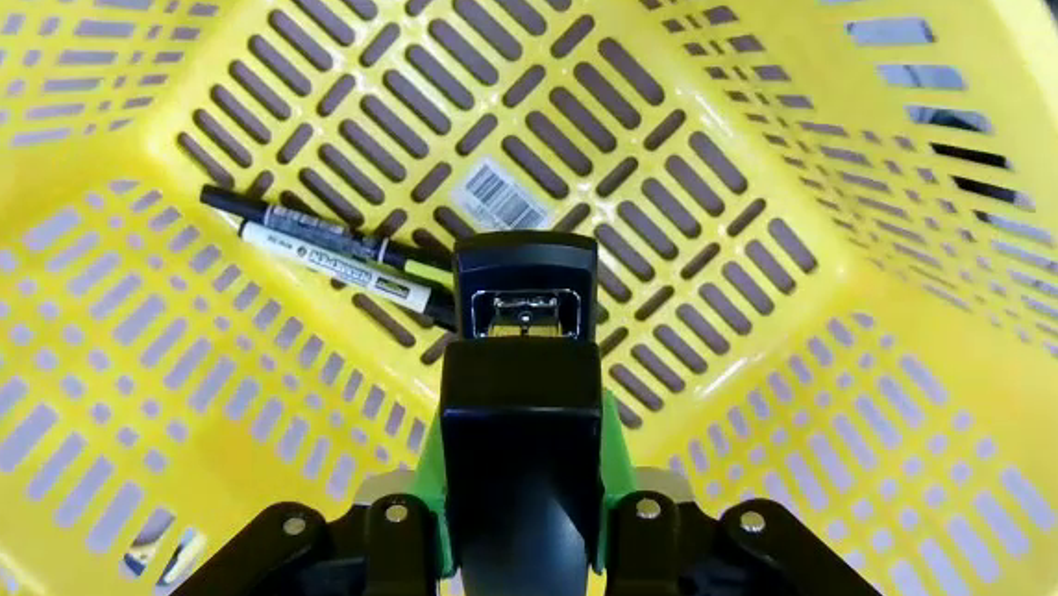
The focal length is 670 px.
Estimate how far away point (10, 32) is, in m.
0.144
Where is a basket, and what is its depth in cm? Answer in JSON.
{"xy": [722, 28], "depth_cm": 19.5}
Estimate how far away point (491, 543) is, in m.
0.111
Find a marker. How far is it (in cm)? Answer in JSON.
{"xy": [430, 300], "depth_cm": 28.0}
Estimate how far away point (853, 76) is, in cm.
14.7
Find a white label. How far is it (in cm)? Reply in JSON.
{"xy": [491, 195], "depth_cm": 27.5}
